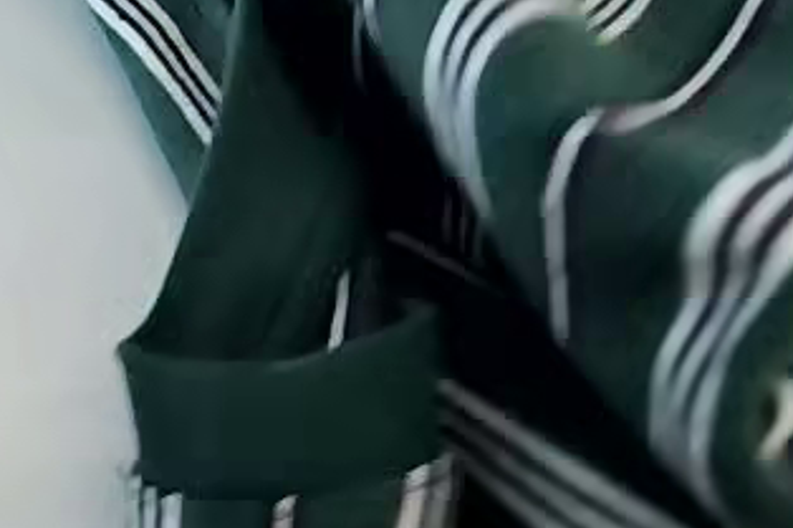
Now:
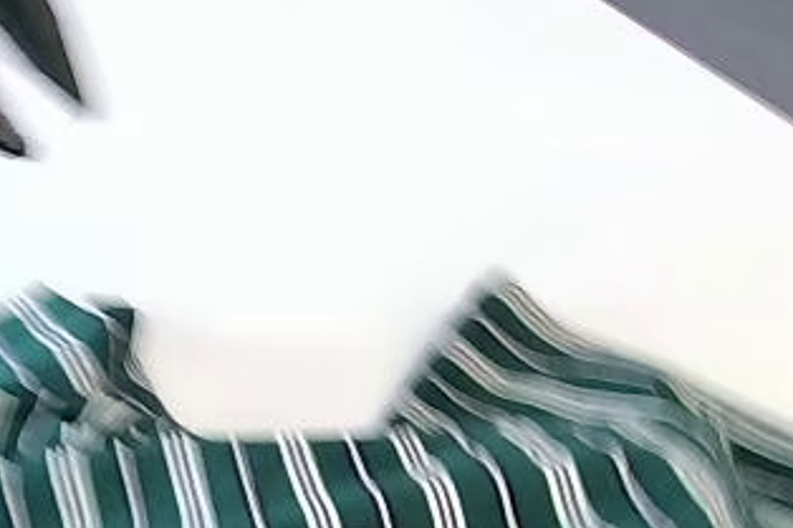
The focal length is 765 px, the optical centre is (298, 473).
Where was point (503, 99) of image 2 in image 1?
out of view
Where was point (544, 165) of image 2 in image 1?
out of view
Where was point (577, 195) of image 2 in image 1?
out of view
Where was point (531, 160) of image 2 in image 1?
out of view
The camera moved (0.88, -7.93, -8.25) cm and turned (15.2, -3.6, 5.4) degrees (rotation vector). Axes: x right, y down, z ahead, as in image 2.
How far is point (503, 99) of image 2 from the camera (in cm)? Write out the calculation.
Match in image 1: out of view, so can't triangulate
Depth by eye: about 47.7 cm
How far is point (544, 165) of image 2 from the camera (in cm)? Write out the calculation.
Match in image 1: out of view, so can't triangulate
Depth by eye: about 42.8 cm
